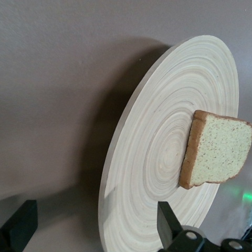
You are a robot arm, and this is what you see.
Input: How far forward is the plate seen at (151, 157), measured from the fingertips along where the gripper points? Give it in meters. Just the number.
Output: 0.081
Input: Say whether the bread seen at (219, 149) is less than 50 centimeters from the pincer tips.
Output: yep
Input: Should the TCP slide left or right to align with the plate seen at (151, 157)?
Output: right
